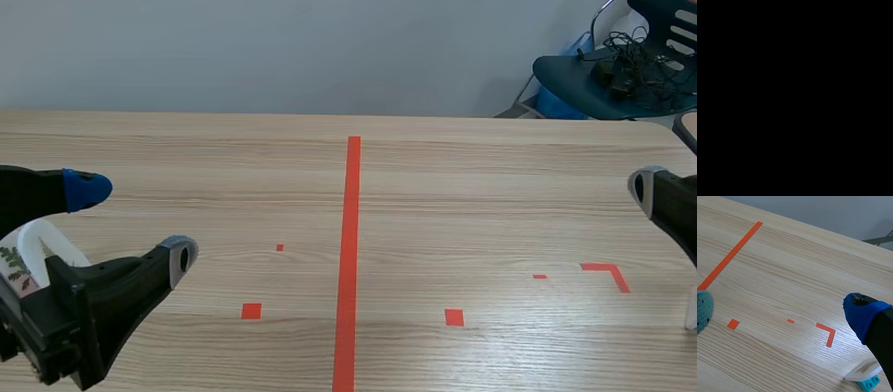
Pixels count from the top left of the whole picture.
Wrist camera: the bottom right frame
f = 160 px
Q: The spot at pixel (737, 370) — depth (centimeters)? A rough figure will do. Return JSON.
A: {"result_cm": 29}
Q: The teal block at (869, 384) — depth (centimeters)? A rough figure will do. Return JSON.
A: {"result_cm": 28}
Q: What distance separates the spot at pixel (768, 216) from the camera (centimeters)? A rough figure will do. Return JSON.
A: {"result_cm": 52}
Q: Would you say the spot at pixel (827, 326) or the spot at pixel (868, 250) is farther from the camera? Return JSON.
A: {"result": "spot at pixel (868, 250)"}
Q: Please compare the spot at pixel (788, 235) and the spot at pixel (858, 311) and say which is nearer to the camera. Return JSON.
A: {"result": "spot at pixel (858, 311)"}
